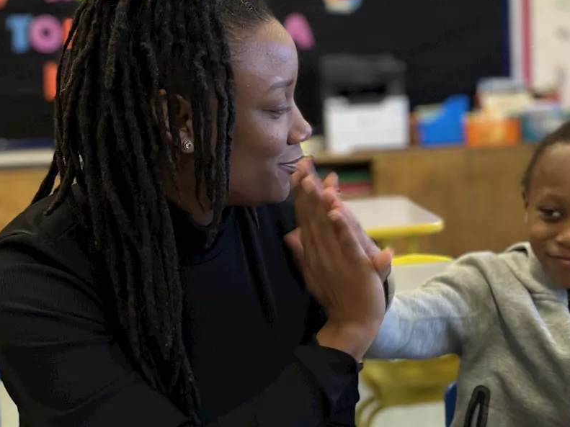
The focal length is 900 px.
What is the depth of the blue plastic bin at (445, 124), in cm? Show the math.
Edge pixels: (414, 117), (466, 116)
True span ≈ 26.8 cm
Span in the image = √((466 − 414)² + (117 − 116)²) = 52 px
Depth = focal length × true span ÷ span in the image = 900 × 26.8 ÷ 52 = 463.8 cm
